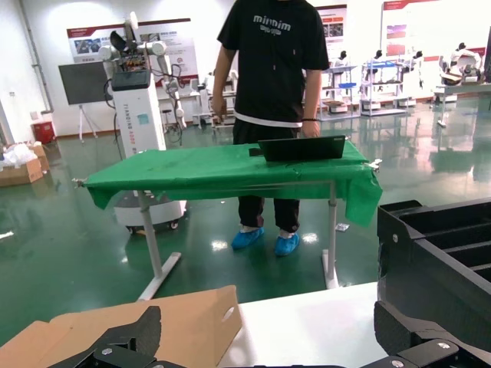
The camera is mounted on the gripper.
Prompt: To grab the laptop from the side while staying clear of the packaging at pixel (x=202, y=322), approach from its left or right side, camera's view?
Response: right

Prompt: Suppose a coordinate system puts the packaging at a higher x than the laptop. Toward which image side, right or left, does x increase?
Response: left

